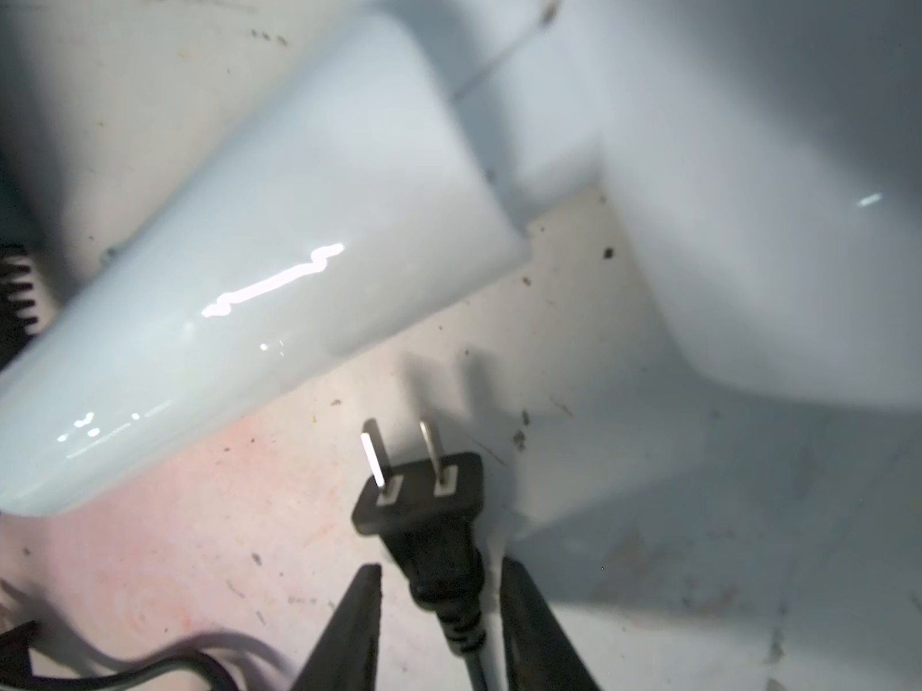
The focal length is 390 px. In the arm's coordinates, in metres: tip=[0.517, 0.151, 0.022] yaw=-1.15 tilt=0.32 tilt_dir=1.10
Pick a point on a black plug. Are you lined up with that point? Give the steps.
Black plug: at (421, 500)
Going straight down, the gripper lands at: (428, 577)
Gap right in the picture: about 0.000 m
Gap up in the picture: about 0.024 m
Picture right, in the arm's axes = (cos(yaw), sin(yaw)) = (cos(-1.15), sin(-1.15)) = (0.408, -0.913)
Picture up, in the arm's axes = (-sin(yaw), cos(yaw)) = (0.913, 0.408)
Move = gap right * picture right + gap up * picture up = 0.000 * (0.408, -0.913) + 0.024 * (0.913, 0.408) = (0.022, 0.010) m
New position = tip + move = (0.517, 0.151) + (0.022, 0.010) = (0.539, 0.161) m
Length of the move = sqrt(0.022^2 + 0.010^2) = 0.024 m
Lined up (within 0.02 m)? 0.024 >= 0.02, so no
